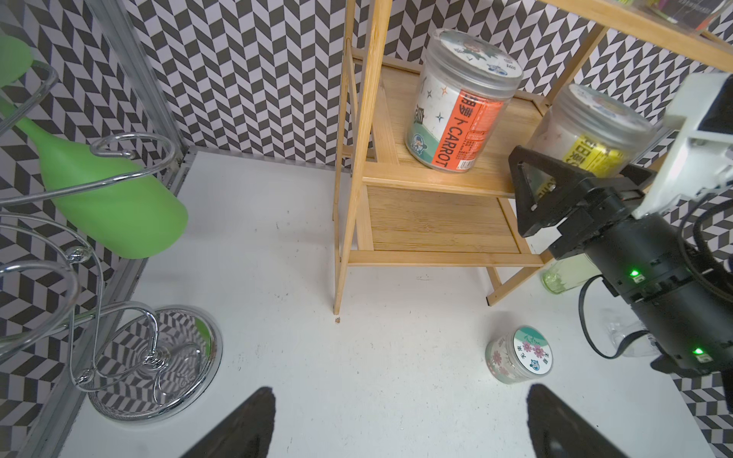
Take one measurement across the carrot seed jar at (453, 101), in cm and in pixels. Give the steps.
Real size ≈ 7.4 cm
Endpoints: (417, 90), (499, 116)
Size in pixels = √((499 − 417)² + (116 − 90)²) = 86 px
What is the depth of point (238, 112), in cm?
54.3
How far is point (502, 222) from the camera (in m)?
0.453
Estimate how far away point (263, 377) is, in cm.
39.1
